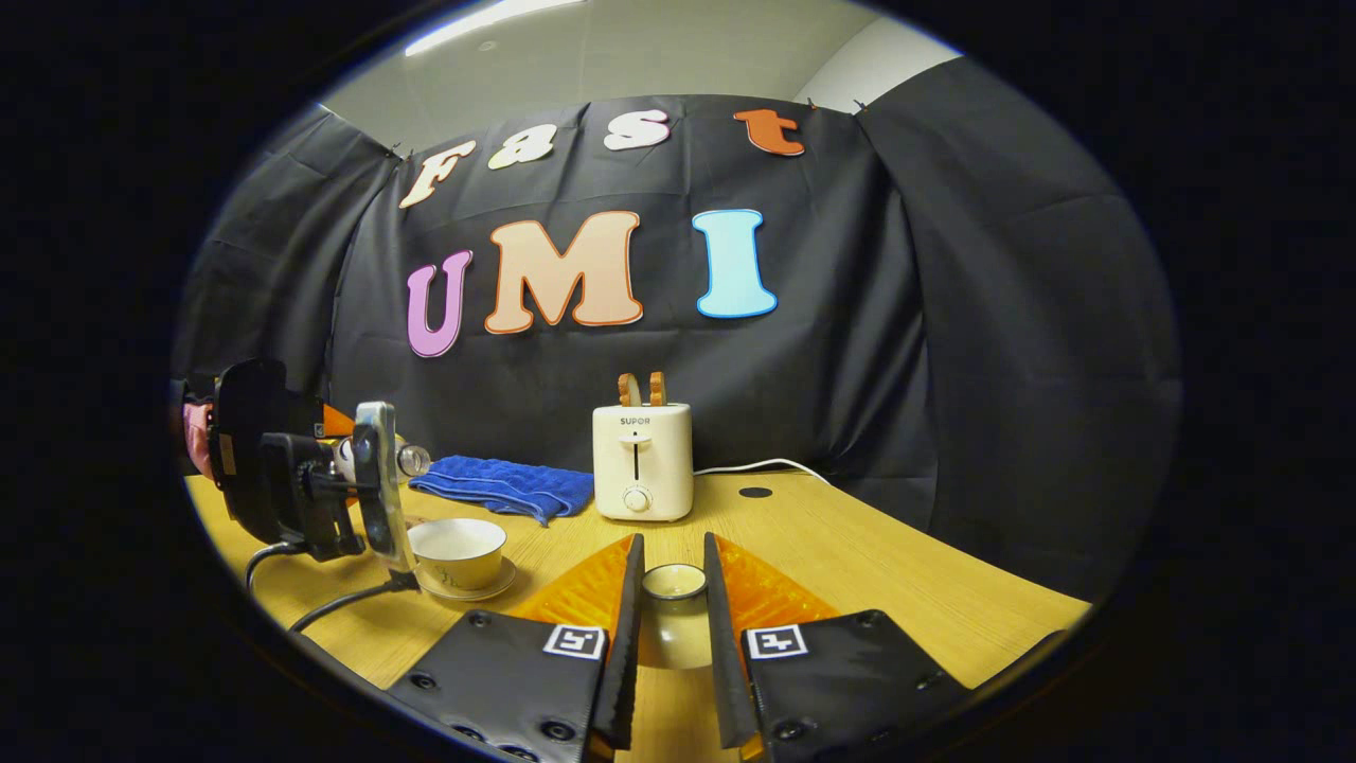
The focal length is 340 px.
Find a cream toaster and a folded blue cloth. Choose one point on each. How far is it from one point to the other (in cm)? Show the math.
Cream toaster: pixel (643, 461), depth ≈ 43.0 cm
Folded blue cloth: pixel (503, 488), depth ≈ 47.0 cm
Difference across the image ≈ 24.4 cm
Depth difference = 47.0 - 43.0 = 4.0 cm
Distance = sqrt(difference across the image^2 + depth difference^2) = sqrt(24.4^2 + 4.0^2) = 24.7 cm
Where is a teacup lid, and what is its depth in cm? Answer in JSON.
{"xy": [675, 593], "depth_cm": 10.9}
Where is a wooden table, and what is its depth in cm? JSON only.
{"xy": [848, 572], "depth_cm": 25.1}
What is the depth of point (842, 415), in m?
0.630
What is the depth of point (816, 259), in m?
0.649
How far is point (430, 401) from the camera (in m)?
0.715
